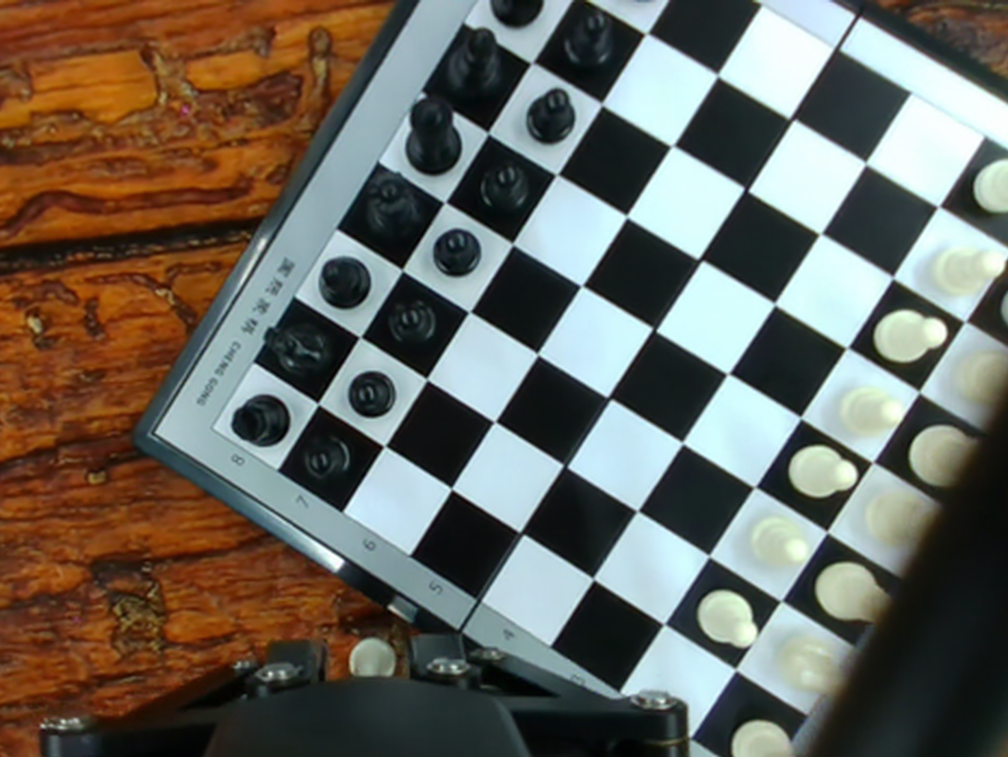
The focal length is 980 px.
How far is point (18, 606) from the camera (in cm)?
30.4
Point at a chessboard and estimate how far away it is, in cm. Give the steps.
Position in the image: (601, 361)
Opposite edges: (323, 127), (945, 489)
Apparent size = sqrt((945 - 323)^2 + (489 - 127)^2) = 720 px
Physical size: about 19.8 cm
Depth = focal length * physical size / apparent size = 980 * 19.8 / 720 = 26.9 cm
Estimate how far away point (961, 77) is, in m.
0.265
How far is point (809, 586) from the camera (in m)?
0.268
